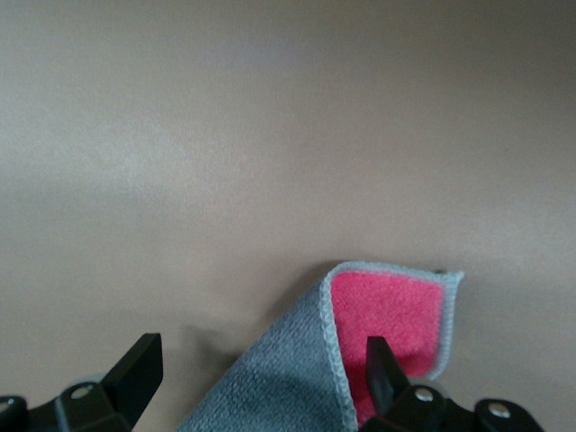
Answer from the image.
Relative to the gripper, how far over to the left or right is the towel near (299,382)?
Right by 1.5 centimetres.
